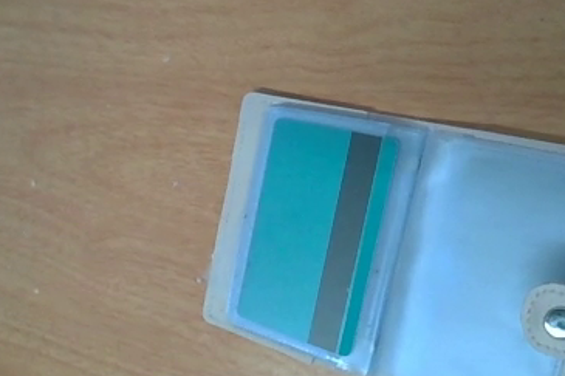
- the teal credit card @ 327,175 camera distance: 9.4 inches
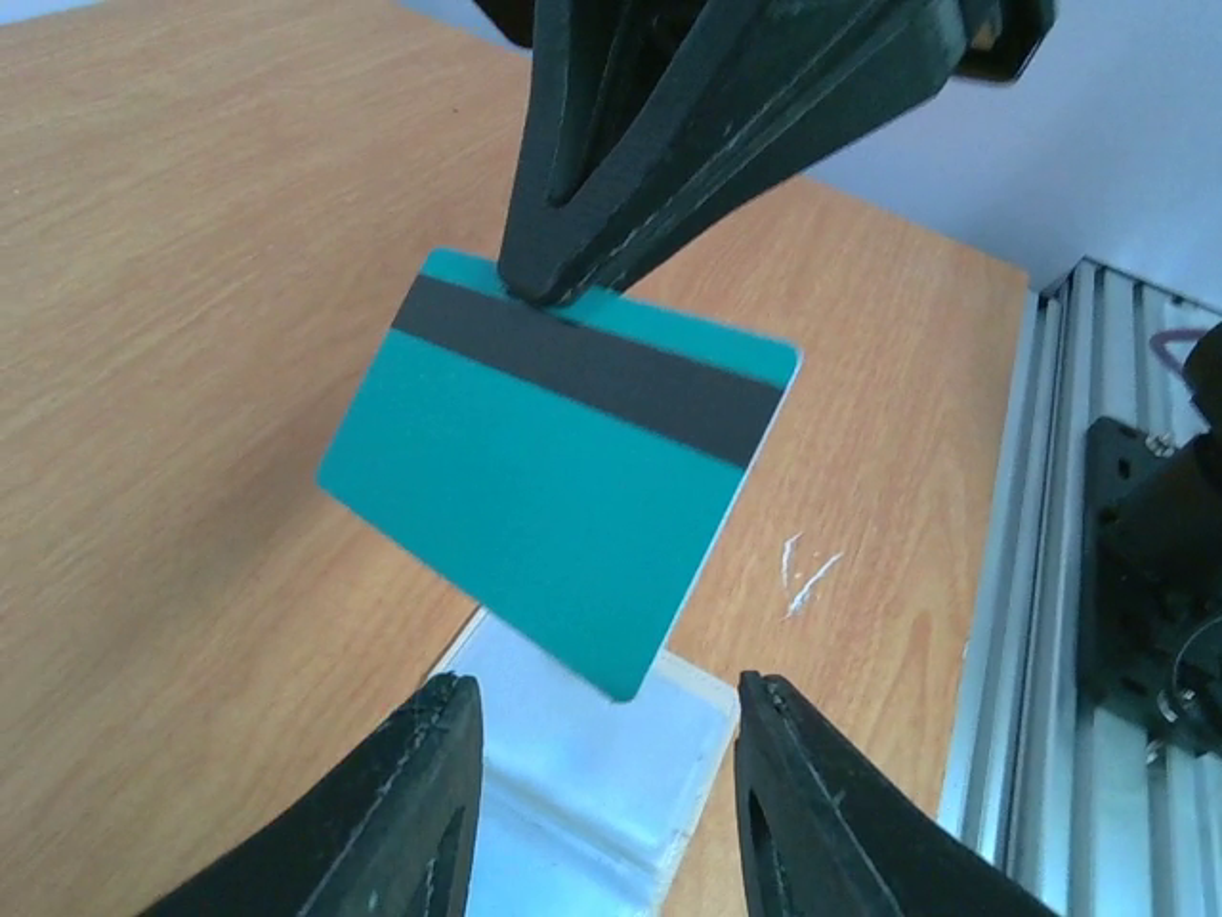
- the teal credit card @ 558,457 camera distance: 4.5 inches
